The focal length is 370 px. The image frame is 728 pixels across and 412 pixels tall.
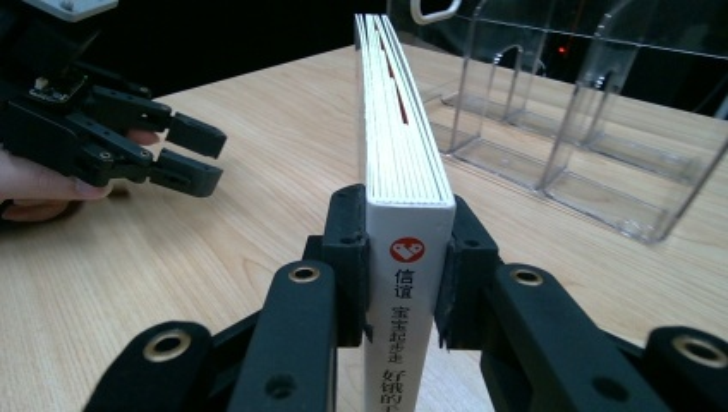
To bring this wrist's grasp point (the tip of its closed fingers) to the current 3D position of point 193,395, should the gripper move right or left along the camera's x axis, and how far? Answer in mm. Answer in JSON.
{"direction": "left", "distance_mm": 32}

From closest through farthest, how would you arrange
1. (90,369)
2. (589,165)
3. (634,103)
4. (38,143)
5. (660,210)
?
(90,369) < (38,143) < (660,210) < (589,165) < (634,103)

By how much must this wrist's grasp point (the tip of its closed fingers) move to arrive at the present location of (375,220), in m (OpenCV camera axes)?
(-0.007, -0.004, -0.039)

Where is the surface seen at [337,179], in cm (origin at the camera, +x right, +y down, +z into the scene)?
(-2.1, -2.1, 30.6)

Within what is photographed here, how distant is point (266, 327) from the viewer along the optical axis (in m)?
0.06

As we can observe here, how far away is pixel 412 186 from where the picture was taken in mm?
76

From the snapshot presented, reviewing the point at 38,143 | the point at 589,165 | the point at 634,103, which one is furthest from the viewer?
the point at 634,103

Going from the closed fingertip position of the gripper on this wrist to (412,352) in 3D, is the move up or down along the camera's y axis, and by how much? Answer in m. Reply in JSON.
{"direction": "down", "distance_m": 0.031}

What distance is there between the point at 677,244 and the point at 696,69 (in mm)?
1702

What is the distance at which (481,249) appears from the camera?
0.07 meters

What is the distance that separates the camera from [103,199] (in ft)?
0.94

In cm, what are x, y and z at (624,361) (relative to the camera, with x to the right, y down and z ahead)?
(3.6, 2.2, 5.1)

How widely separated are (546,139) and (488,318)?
329 millimetres

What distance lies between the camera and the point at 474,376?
172mm

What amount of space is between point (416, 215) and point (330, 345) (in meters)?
0.03

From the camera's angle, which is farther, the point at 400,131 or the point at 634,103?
the point at 634,103

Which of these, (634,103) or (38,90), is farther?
(634,103)

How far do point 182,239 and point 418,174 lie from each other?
0.22 metres

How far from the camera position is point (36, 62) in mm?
195

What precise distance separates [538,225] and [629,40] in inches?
6.23

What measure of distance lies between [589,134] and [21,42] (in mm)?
402

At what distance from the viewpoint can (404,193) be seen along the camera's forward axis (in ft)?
0.24

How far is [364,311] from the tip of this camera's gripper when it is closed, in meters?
0.04

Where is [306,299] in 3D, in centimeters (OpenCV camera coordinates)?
(-1.0, 1.6, 6.5)

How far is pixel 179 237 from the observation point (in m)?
0.25

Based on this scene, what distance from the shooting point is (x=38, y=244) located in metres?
0.25

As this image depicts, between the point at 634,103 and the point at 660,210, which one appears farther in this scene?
the point at 634,103
